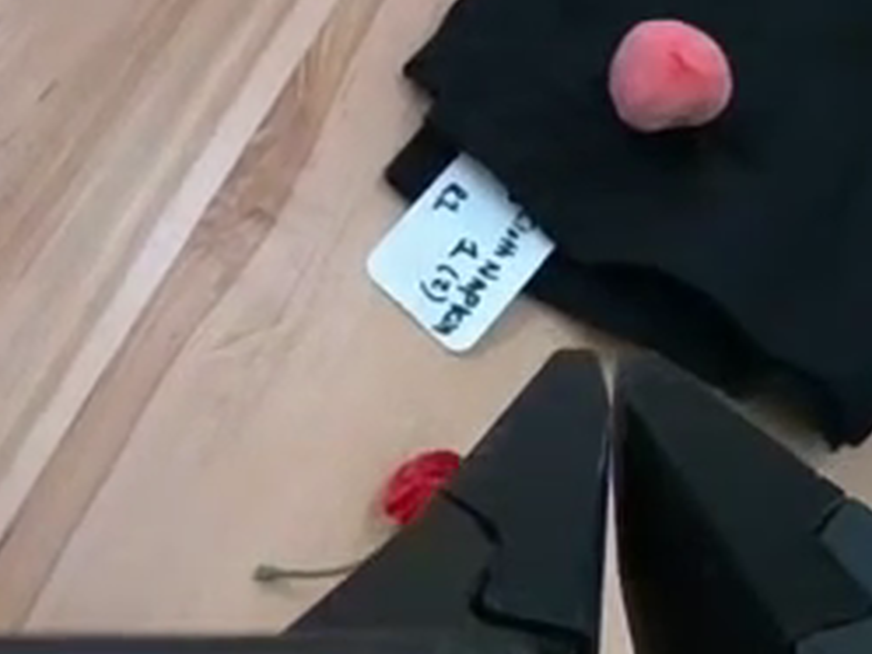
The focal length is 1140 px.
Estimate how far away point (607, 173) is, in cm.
32.1
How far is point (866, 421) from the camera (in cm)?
30.8
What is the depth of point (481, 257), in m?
0.301
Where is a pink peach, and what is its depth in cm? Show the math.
Location: (670, 75)
Edge pixels: (611, 76), (733, 76)
Size in the image = 733 - 611 = 122 px
Physical size ≈ 3.5 cm
Depth = focal length * physical size / size in the image = 1140 * 3.5 / 122 = 32.7 cm
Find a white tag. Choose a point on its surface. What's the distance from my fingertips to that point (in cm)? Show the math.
Where the fingertips would meet: at (627, 411), depth ≈ 11.0 cm
White tag: at (460, 250), depth ≈ 29.9 cm
Ahead = object depth - fingertip depth = 29.9 - 11.0 = 18.9 cm
Right of the fingertips ≈ -2.6 cm
Down from the fingertips ≈ -0.9 cm
Distance = sqrt(ahead^2 + right^2 + down^2) = sqrt(18.9^2 + (-2.6)^2 + (-0.9)^2) = 19.1 cm
